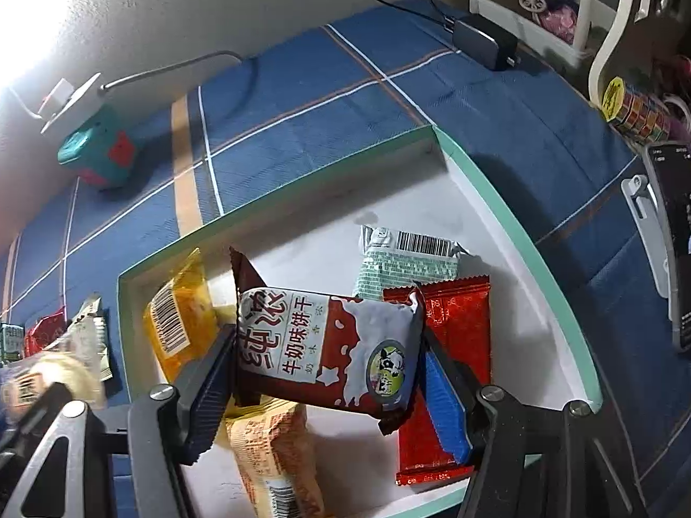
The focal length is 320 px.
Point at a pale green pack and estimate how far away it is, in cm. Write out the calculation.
Position in the image: (409, 261)
Edge pixels: (362, 261), (457, 273)
Size in pixels = sqrt((457 - 362)**2 + (273 - 261)**2) = 96 px
Real size ~ 5.8 cm
Distance = focal length * real size / size in pixels = 320 * 5.8 / 96 = 19.3 cm
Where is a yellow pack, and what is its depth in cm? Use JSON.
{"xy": [180, 326], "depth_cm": 17.8}
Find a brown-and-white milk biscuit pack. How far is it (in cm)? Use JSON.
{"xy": [328, 349], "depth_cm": 10.1}
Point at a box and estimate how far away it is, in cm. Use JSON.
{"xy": [512, 225], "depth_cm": 18.0}
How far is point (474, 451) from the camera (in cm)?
5.7
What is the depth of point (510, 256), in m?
0.19
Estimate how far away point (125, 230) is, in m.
0.30
